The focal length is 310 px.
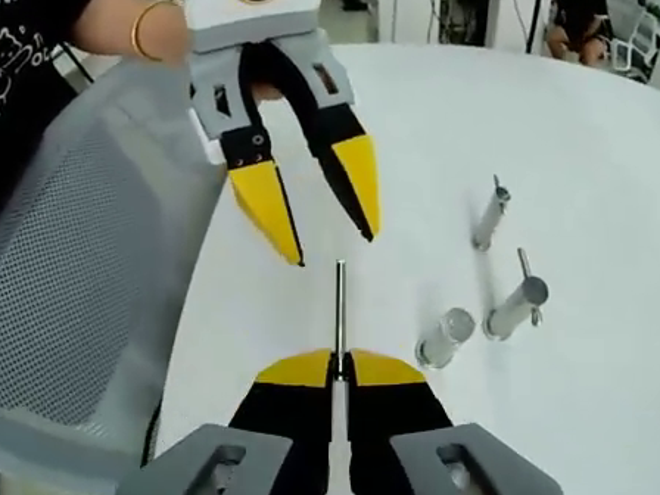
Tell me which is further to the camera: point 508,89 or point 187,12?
point 508,89

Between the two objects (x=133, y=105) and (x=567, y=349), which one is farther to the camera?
(x=133, y=105)

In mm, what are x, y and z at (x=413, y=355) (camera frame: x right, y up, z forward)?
(57, -76, 203)

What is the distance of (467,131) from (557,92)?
25.3 cm

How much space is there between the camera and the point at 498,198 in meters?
0.190

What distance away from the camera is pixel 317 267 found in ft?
0.822

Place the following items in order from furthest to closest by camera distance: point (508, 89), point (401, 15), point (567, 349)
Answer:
point (401, 15) > point (508, 89) > point (567, 349)

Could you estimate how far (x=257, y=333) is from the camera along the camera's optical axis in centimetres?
22.3

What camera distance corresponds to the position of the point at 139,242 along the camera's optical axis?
0.885 ft

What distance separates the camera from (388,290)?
23.3 cm

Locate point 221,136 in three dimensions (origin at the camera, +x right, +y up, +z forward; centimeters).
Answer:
(-5.0, 5.0, 13.1)

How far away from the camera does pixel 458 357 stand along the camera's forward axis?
198 mm

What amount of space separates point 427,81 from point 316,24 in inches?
12.21

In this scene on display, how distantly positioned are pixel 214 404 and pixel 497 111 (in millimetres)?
448

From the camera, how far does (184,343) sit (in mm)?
222

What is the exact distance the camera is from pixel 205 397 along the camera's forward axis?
0.198 metres

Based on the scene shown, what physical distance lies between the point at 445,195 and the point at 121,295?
0.319 m

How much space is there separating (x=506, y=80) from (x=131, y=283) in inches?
22.83

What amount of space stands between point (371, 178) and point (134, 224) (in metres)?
0.246

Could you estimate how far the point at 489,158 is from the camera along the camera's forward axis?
298 millimetres

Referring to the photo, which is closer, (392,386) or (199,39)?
(392,386)

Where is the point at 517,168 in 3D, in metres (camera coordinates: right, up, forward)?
(0.204, 0.080, 0.286)

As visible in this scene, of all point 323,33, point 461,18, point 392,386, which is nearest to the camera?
point 392,386
